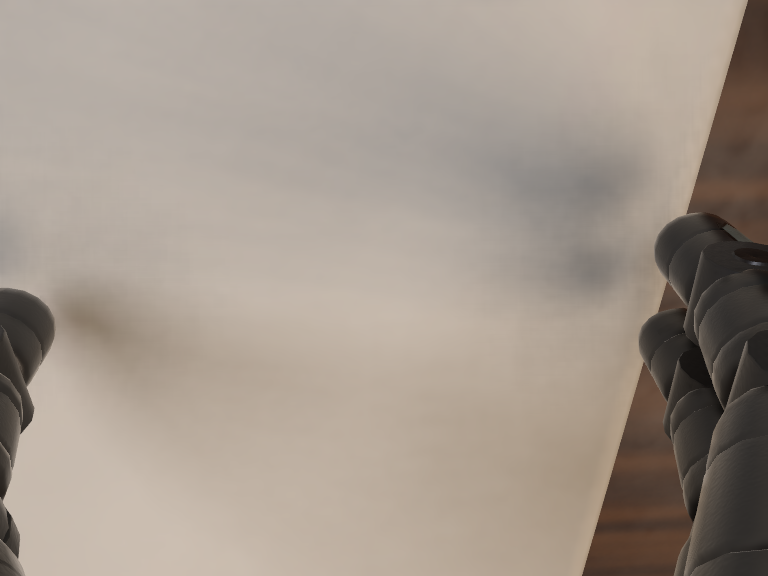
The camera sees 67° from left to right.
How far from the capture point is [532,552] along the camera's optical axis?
0.19 meters

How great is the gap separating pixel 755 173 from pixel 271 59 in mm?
251

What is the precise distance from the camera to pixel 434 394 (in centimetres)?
16.3

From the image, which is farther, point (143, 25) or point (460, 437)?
point (460, 437)

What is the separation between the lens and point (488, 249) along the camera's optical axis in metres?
0.14

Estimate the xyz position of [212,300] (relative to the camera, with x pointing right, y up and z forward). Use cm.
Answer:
(-4.4, -0.3, 14.7)

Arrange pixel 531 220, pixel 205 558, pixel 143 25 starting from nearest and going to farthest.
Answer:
pixel 143 25, pixel 531 220, pixel 205 558

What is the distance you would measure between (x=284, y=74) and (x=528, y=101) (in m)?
0.05

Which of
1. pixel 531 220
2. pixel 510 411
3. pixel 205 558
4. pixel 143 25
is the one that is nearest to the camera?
pixel 143 25

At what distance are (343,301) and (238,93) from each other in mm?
56

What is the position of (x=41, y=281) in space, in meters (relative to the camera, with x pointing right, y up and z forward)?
(-0.085, 0.002, 0.143)

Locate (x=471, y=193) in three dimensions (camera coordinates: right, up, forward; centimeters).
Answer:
(2.1, 2.3, 13.7)

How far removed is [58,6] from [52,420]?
0.11m

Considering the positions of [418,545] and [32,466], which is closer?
[32,466]

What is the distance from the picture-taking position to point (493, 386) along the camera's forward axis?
0.534 feet

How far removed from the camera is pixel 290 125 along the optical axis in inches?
5.06

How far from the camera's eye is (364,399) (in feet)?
0.53

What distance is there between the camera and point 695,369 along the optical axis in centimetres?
11.0

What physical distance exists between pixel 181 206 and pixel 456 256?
0.221 feet

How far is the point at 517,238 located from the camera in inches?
5.63

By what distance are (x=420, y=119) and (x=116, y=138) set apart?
0.222 ft

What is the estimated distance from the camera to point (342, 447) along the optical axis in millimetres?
170

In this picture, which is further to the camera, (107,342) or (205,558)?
(205,558)
